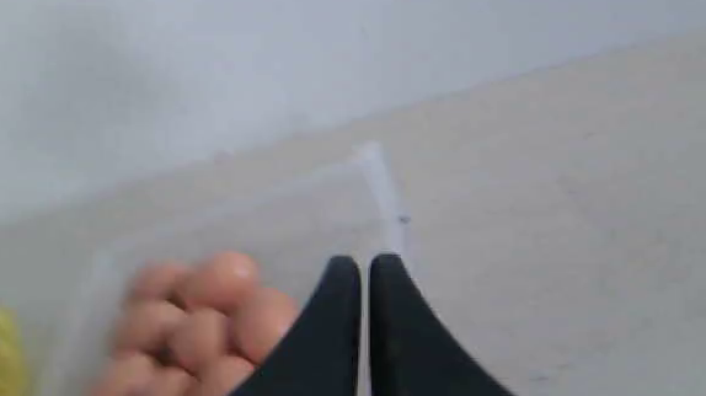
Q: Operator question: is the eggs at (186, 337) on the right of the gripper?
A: No.
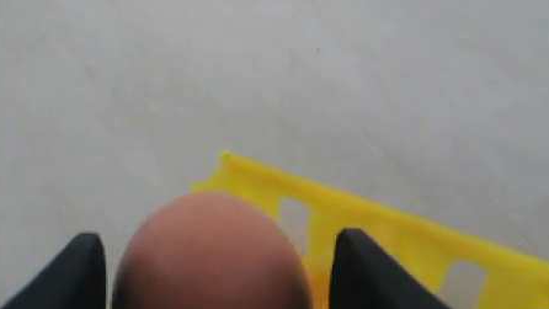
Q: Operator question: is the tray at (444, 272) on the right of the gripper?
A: Yes.
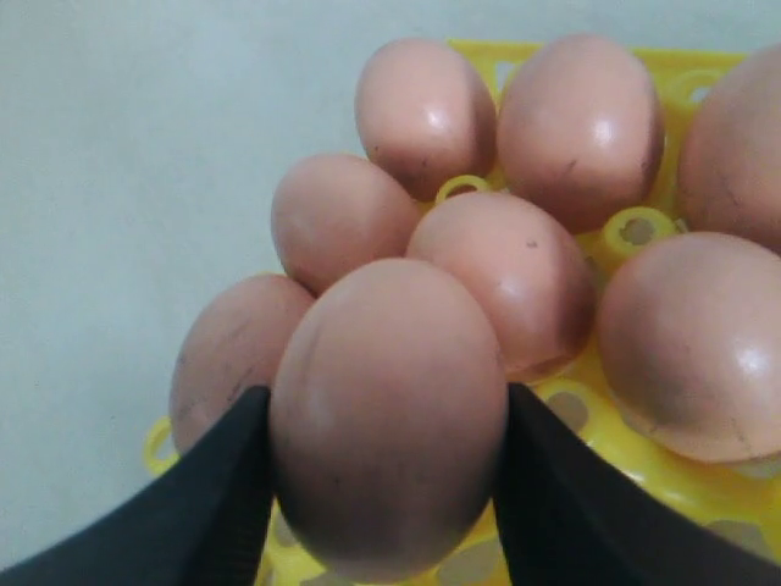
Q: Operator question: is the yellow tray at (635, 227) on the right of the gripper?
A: Yes.
